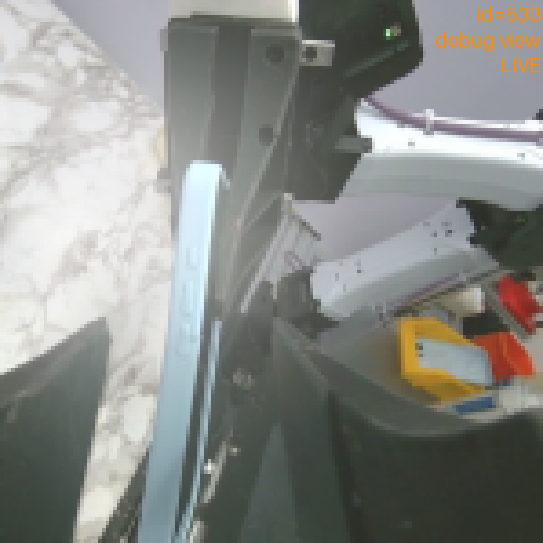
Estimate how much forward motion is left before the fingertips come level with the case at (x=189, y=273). 13 millimeters
